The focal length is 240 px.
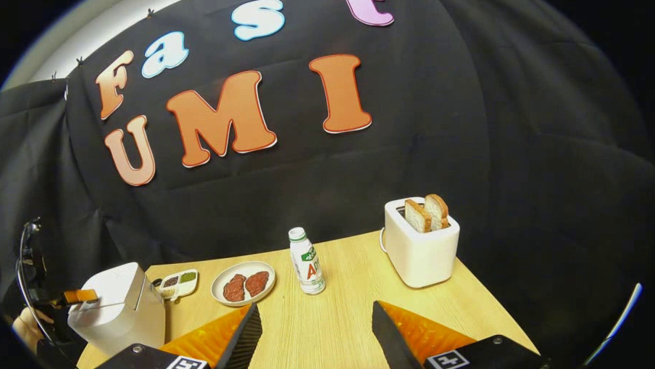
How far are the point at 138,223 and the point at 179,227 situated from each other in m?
0.27

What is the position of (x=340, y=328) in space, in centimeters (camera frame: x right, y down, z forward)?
(3.0, 31.6, 37.4)

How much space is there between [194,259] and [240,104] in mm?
759

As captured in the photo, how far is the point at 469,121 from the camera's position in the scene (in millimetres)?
710

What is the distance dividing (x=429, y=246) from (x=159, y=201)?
949 millimetres

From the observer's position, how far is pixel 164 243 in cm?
82.7

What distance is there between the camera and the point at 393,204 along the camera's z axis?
56.6 centimetres

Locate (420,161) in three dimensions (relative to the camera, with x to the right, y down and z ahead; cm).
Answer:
(31.8, -9.4, 74.8)

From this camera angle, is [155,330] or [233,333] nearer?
[233,333]

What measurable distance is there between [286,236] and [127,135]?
2.690ft

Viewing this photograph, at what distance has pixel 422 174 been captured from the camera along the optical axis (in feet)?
2.50

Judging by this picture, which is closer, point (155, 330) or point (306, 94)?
point (155, 330)

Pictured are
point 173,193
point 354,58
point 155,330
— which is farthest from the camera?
point 173,193

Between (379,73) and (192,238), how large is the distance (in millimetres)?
991

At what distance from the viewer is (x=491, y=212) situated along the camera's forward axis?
0.75 metres

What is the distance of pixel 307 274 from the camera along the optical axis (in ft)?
1.54

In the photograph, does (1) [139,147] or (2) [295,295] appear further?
(1) [139,147]

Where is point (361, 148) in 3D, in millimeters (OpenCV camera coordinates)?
(109, -130, 735)

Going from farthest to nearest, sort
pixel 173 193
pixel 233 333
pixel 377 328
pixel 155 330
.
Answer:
pixel 173 193 > pixel 155 330 > pixel 377 328 > pixel 233 333

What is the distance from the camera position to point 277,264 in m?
0.67

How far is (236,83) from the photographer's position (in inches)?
25.89

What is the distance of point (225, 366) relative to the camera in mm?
61

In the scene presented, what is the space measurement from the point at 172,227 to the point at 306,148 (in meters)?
0.67
